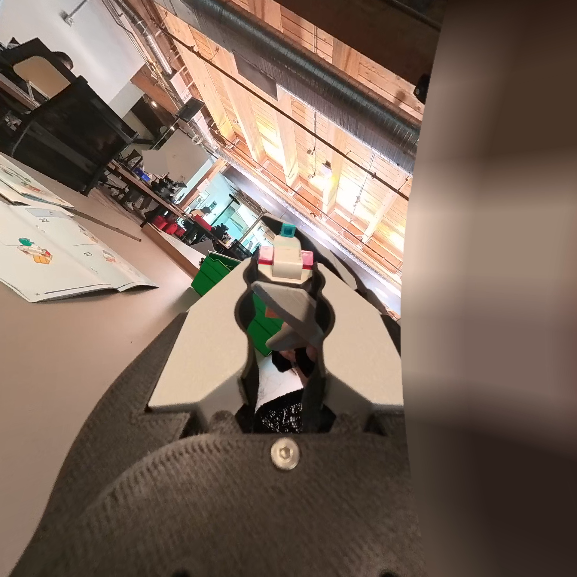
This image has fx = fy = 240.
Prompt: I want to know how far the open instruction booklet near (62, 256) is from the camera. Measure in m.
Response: 0.286 m.

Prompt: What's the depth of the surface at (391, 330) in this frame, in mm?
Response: 87 mm.

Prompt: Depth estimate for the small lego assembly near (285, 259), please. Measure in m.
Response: 0.132 m.

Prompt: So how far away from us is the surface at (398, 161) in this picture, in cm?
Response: 245.5 cm.

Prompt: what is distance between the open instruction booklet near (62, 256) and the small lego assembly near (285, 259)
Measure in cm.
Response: 30.7 cm.

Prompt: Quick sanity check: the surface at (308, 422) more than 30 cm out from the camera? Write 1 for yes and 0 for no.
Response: 0

